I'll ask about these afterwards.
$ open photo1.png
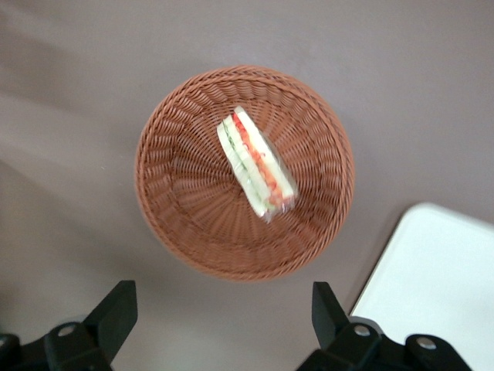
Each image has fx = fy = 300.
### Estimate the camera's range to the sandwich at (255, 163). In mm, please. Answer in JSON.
{"result_mm": 346}

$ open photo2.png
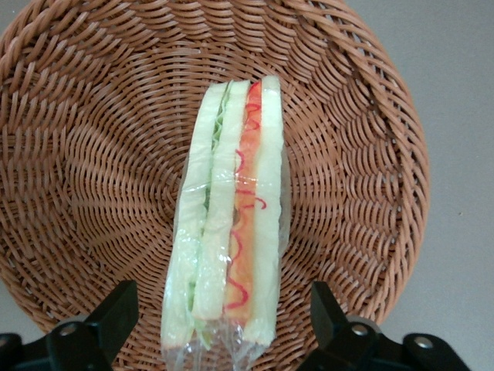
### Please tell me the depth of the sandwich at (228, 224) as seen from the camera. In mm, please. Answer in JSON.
{"result_mm": 136}

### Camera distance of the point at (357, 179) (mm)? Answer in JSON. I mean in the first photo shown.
{"result_mm": 445}

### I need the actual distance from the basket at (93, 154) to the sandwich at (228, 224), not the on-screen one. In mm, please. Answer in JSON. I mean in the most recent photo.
{"result_mm": 150}

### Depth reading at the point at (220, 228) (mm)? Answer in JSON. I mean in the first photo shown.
{"result_mm": 467}

